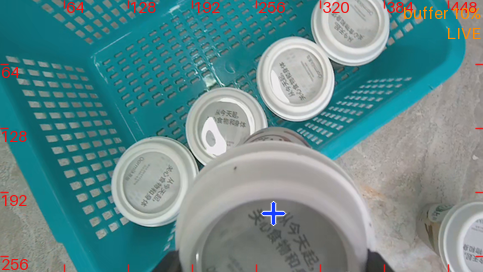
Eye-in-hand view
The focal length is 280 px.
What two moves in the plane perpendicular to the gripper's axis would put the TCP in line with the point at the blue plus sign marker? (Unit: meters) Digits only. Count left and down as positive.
(0.001, -0.021)
